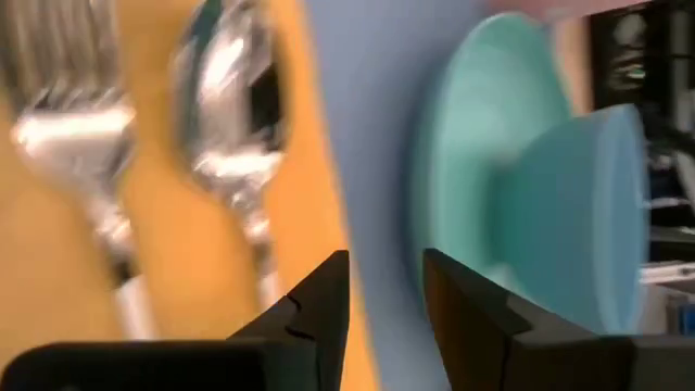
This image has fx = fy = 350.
Q1. Tell me the gap between the fingertips and the fork at pixel (73, 110). (in inches) Round it. Tell me briefly.
A1. Estimated at 4 inches.

